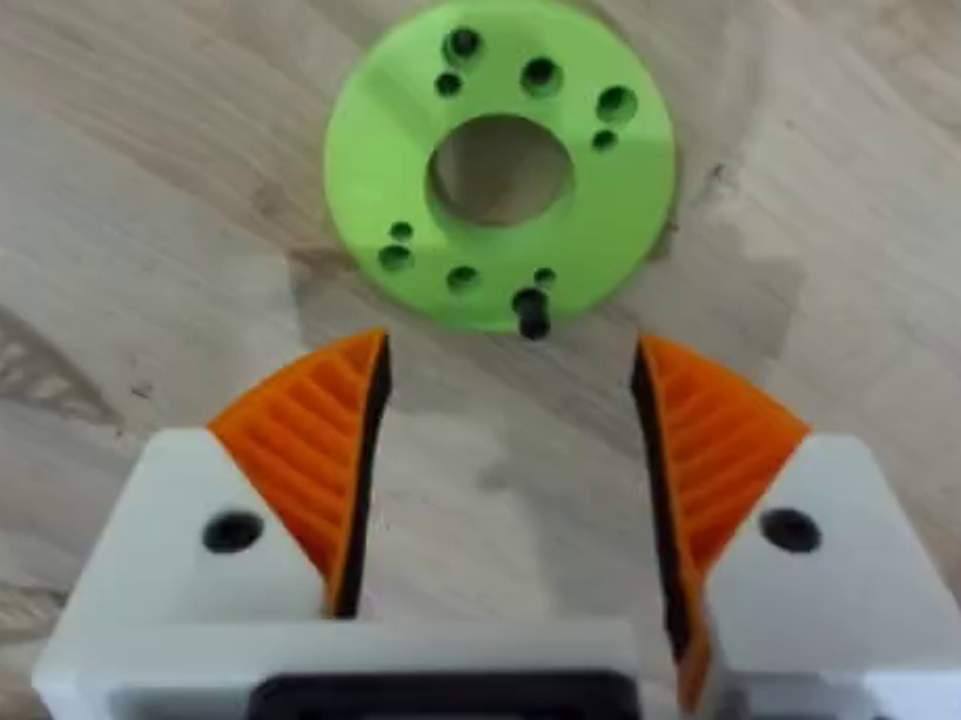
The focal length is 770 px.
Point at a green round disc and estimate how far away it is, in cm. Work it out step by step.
Position in the image: (499, 53)
Edges: (379, 284), (620, 42)
Apparent size = sqrt((620 - 379)**2 + (284 - 42)**2) = 342 px
Physical size ~ 8.4 cm
Depth = focal length * physical size / apparent size = 770 * 8.4 / 342 = 18.9 cm
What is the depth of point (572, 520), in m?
0.28
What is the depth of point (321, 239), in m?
0.22
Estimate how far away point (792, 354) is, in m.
0.24
